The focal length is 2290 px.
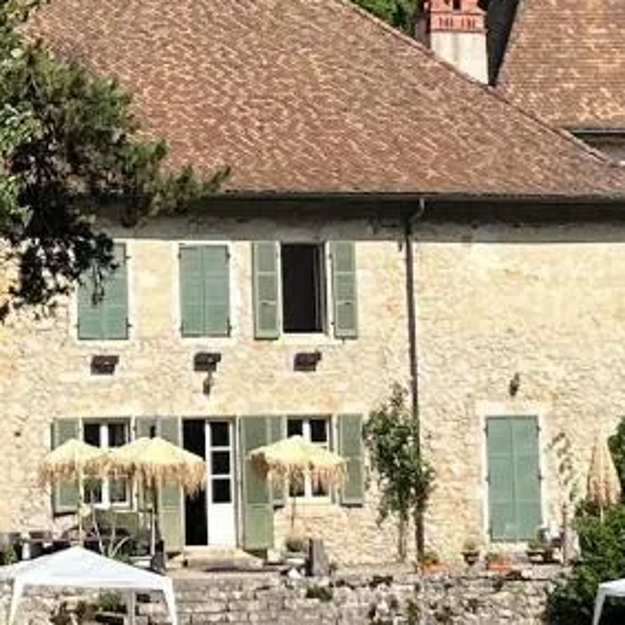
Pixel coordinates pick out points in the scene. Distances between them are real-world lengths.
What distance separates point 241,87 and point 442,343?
4763 mm

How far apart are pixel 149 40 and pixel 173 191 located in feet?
40.9

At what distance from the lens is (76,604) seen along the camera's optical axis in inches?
1107

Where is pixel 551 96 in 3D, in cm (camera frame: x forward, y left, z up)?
(3613, -375, 340)

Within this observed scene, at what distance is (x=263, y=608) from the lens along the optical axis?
27648 millimetres

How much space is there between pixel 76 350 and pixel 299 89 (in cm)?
554

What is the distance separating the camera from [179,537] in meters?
30.7

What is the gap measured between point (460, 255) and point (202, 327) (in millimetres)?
3887

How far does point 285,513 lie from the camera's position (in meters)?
31.4

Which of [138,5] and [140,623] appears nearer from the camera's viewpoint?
[140,623]

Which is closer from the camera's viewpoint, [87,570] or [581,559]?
[87,570]

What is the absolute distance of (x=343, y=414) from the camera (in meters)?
31.7

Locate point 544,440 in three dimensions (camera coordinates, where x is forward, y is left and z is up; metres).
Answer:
(32.44, -3.24, -1.78)

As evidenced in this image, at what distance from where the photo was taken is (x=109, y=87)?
21.1 m

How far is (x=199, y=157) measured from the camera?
31158mm

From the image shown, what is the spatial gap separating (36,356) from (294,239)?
154 inches

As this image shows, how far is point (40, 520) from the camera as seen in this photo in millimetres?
30316

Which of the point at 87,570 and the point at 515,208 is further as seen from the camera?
the point at 515,208

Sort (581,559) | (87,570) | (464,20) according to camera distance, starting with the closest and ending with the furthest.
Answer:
(87,570)
(581,559)
(464,20)

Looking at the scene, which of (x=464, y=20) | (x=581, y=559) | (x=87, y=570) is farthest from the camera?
(x=464, y=20)

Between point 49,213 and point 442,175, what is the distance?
1094cm

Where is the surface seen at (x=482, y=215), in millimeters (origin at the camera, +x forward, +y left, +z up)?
(32420, -2394, 1371)

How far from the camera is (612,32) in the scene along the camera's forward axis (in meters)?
36.9
